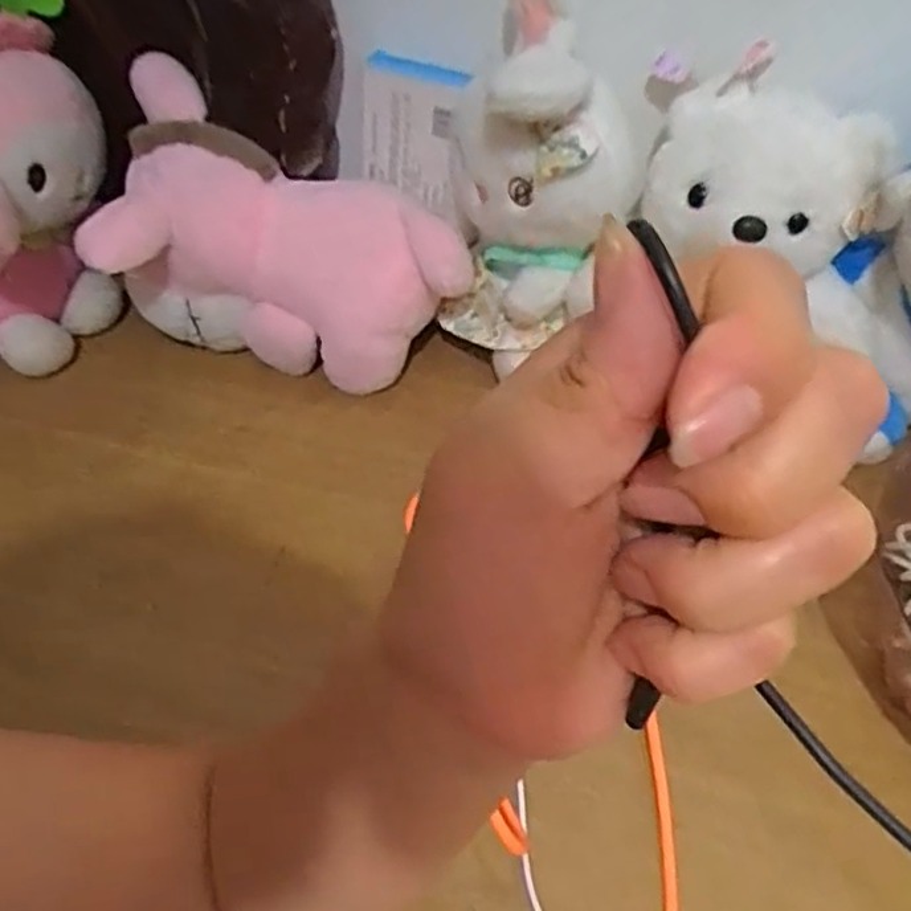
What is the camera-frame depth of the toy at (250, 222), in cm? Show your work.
Edges: (130, 75), (474, 281)
Actual span across the line of sight ≈ 27.2 cm
Span in pixels = √((474 − 130)² + (281 − 75)²) = 401 px
Focal length ≈ 830 px
Depth = focal length × actual span ÷ span in pixels = 830 × 27.2 ÷ 401 = 56.3 cm
